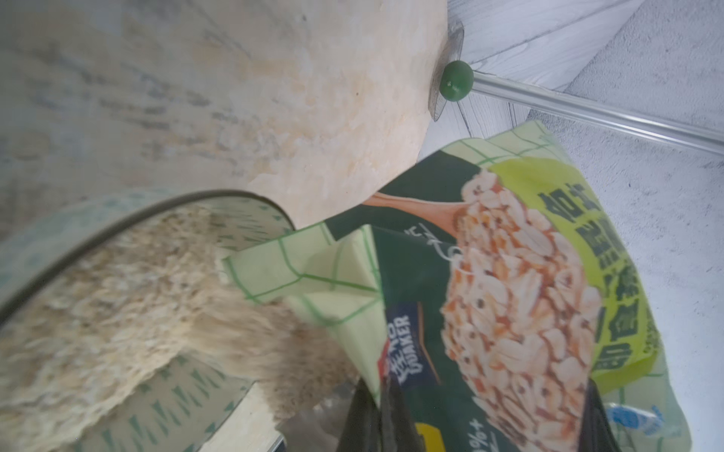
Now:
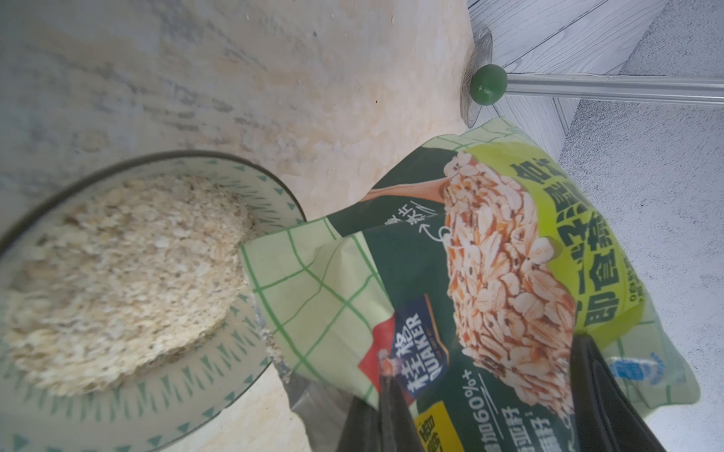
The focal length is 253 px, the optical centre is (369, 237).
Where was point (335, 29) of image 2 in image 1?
[325, 14]
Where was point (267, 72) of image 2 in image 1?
[251, 61]
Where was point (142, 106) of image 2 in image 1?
[99, 100]
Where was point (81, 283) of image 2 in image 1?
[47, 347]
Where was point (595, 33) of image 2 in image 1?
[552, 51]
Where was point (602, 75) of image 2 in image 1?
[551, 90]
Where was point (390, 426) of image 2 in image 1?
on the gripper
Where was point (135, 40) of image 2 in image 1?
[90, 14]
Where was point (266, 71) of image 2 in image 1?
[249, 59]
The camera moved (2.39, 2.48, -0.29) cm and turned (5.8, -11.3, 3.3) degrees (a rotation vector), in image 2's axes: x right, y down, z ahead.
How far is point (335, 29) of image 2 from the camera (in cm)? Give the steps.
Match in image 1: (325, 14)
Lens distortion: small, but non-square pixels can throw off triangulation
Depth ≈ 19.1 cm
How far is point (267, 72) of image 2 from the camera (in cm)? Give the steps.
Match in image 1: (251, 61)
Lens distortion: small, but non-square pixels can throw off triangulation
Depth ≈ 15.6 cm
